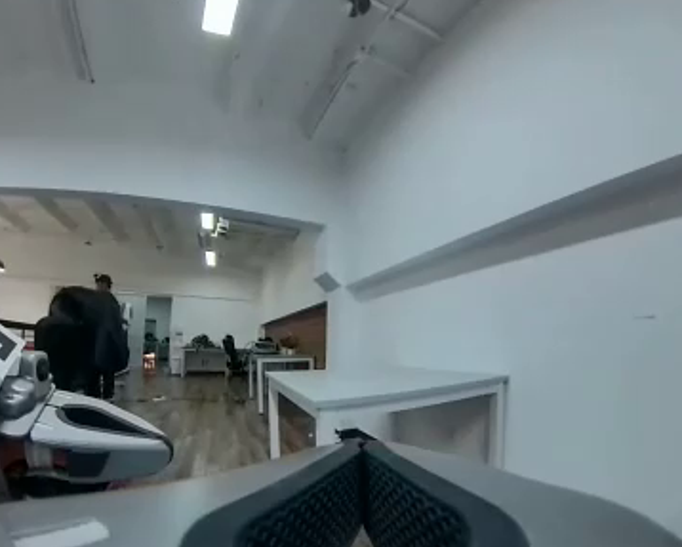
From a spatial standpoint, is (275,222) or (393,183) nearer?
(393,183)

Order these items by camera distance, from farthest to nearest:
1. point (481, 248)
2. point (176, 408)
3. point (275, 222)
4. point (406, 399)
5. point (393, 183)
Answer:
1. point (176, 408)
2. point (275, 222)
3. point (393, 183)
4. point (481, 248)
5. point (406, 399)

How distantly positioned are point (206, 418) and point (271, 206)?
8.768ft

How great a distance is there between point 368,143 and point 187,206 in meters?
1.83

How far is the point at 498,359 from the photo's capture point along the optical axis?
4.329ft

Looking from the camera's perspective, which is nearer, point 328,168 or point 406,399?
point 406,399

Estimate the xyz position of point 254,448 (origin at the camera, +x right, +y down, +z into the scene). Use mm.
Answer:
(-817, 1564, 2286)

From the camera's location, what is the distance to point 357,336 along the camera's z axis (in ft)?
9.23

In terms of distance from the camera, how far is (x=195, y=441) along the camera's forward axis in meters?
2.34

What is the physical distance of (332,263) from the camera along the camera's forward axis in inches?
115.11

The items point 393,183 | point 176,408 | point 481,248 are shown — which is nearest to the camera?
point 481,248

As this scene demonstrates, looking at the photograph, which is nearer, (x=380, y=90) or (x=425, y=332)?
(x=425, y=332)

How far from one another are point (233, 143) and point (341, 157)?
1.21 metres

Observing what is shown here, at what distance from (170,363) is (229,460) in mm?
4356

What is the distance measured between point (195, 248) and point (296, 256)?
8.709ft

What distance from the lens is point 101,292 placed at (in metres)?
1.34

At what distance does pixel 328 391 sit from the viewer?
103.8 cm

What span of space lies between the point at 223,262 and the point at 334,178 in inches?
152.61

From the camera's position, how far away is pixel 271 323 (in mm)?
5851

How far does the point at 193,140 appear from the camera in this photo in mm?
2630

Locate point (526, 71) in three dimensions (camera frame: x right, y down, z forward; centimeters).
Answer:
(89.9, -104.8, 112.9)

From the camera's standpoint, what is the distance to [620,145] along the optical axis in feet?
2.42

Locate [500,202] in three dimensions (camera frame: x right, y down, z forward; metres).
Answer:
(0.762, -0.357, 1.261)
